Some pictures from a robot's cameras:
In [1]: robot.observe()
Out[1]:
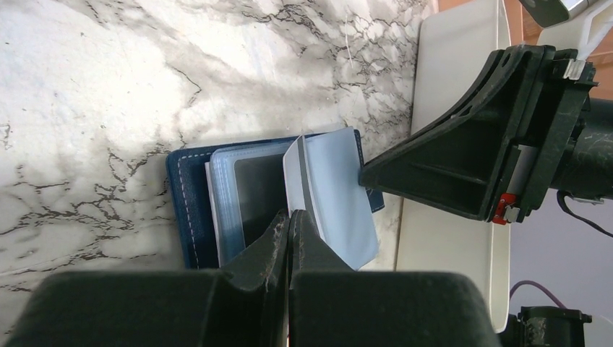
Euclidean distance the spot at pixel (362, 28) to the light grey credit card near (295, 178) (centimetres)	16.4
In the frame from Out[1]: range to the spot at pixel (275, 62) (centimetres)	17.7
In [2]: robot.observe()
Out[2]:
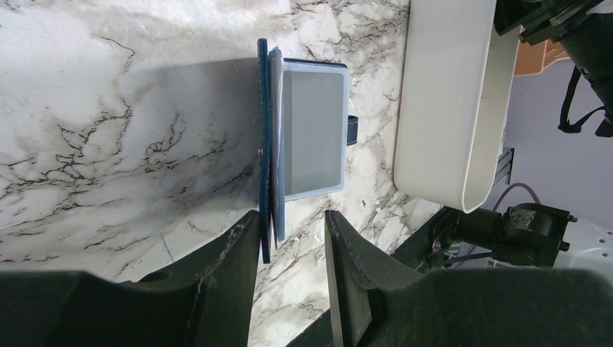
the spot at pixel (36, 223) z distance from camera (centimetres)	13.6
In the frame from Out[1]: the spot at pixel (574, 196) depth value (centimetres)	18.3
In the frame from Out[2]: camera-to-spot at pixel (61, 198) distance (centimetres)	14.0
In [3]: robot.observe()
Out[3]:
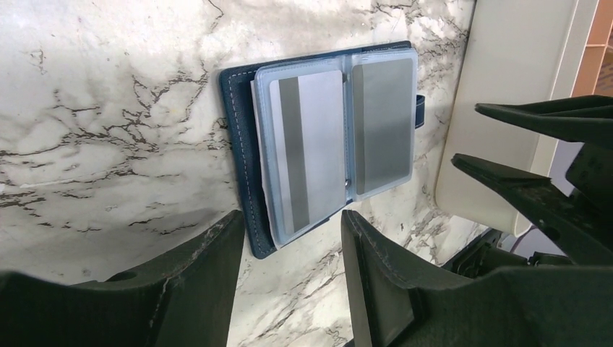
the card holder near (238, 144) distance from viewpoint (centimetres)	15.1
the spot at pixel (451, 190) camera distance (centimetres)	31.7
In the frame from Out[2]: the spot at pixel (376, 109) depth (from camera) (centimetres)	30.4
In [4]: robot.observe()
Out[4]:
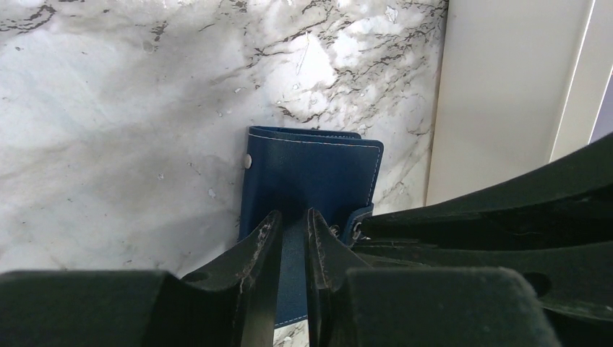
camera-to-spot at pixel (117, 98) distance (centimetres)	10.8
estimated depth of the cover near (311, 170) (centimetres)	15.3
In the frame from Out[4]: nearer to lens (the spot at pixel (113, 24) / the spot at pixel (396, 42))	spot at pixel (113, 24)
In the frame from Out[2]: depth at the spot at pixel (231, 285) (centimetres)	8.8
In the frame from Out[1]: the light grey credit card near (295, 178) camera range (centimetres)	16.1
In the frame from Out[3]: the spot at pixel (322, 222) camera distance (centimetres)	20.0
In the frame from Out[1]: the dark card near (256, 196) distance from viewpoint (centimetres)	14.0
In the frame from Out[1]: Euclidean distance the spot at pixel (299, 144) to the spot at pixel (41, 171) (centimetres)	10.7
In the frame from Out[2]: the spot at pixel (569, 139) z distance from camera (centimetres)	63.1
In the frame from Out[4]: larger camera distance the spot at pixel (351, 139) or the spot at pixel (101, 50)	spot at pixel (351, 139)
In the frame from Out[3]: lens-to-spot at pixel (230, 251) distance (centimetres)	11.8
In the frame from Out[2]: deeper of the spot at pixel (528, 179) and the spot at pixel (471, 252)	spot at pixel (528, 179)
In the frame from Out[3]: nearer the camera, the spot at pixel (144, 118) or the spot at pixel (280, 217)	spot at pixel (144, 118)
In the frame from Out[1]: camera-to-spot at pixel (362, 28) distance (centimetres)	25.7
